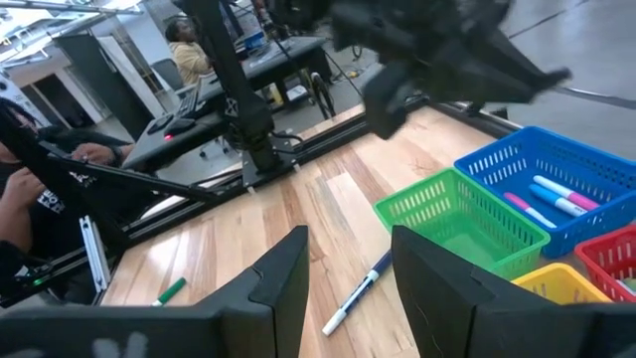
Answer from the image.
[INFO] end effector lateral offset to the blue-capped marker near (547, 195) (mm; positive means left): -250
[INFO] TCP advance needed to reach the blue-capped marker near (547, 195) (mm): 241
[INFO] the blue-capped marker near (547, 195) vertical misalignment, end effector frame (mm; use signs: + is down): 89
